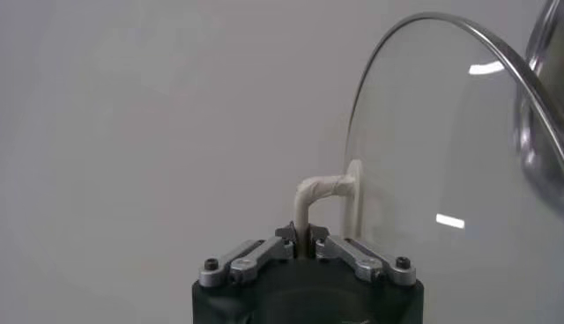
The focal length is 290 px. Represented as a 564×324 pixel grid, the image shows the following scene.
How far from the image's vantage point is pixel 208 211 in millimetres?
536

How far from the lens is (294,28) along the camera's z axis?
489 millimetres

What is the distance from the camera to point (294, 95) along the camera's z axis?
0.50 m

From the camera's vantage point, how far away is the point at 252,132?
512mm

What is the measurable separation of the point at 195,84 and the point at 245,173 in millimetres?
185

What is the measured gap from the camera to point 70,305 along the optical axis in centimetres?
59.1

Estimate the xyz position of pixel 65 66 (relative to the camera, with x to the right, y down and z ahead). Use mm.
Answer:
(-425, -189, 559)

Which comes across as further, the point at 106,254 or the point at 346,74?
the point at 106,254

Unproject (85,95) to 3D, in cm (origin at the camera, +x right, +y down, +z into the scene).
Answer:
(-38.6, -13.2, 55.8)

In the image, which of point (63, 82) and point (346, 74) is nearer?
point (346, 74)

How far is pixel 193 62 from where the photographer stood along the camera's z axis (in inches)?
20.50

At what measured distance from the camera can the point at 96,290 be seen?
58.0cm

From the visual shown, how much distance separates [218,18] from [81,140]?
0.36 meters

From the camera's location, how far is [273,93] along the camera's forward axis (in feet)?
1.65

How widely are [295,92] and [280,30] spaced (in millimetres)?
109

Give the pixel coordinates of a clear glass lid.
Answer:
(450, 166)

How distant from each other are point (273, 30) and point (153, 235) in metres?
0.44
